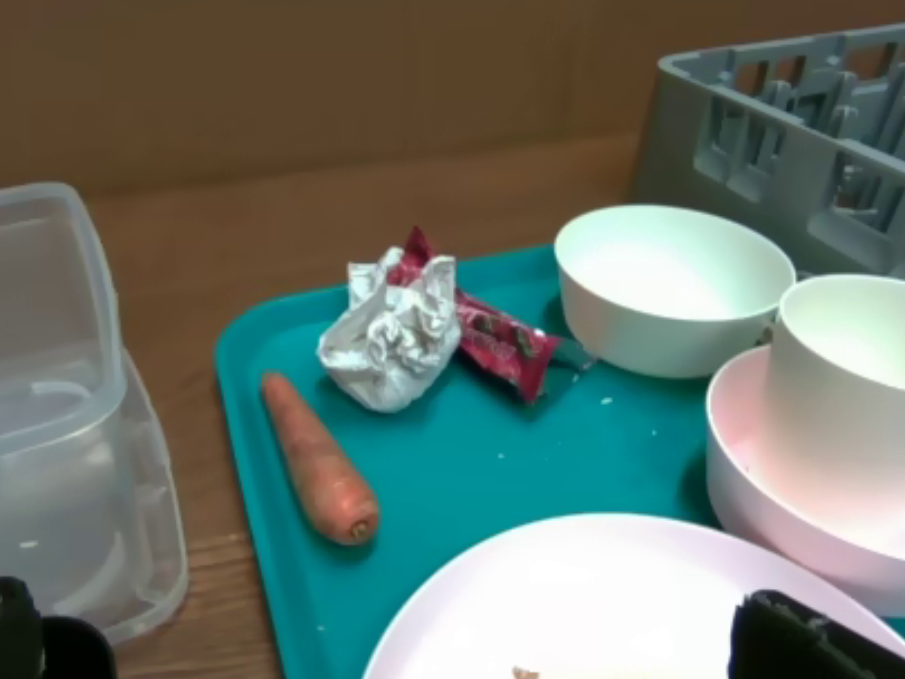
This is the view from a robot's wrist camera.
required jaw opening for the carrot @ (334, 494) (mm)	24
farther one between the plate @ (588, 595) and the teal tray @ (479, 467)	teal tray
